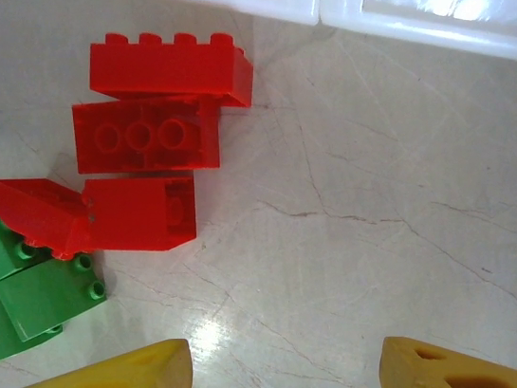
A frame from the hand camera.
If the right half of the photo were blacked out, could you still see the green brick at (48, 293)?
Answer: yes
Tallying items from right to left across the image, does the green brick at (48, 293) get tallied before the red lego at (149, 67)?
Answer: no
